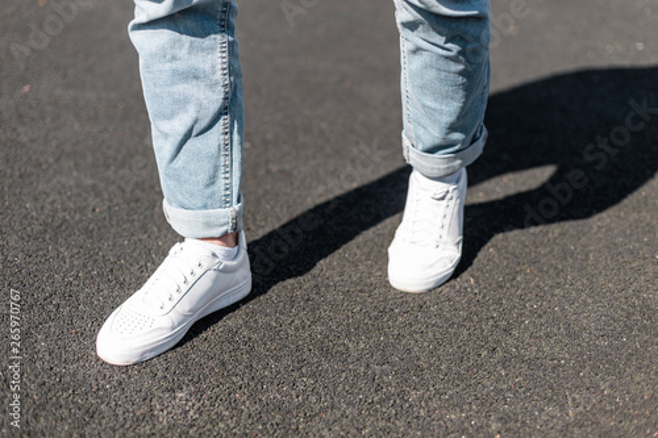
<question>From this vantage point, how far off is the white sneaker at 173,303?
1: 3.1 m 2: 1.5 m</question>
<answer>2</answer>
<question>Depth estimate for the rolled jeans cuff at 444,159, please.
1: 0.5 m 2: 0.9 m 3: 1.6 m</question>
<answer>3</answer>
<question>Is the surface at 341,225 nearer the camera than the surface at 174,95 is?
1: No 2: Yes</question>
<answer>1</answer>
<question>Does the camera see the surface at 179,358 from a shorter distance than the surface at 590,178?
1: Yes 2: No</question>
<answer>1</answer>
<question>What's the length of the vector from the white sneaker at 173,303 to the rolled jeans cuff at 444,159?
1: 0.5 m 2: 0.1 m 3: 0.2 m 4: 0.3 m</question>
<answer>1</answer>
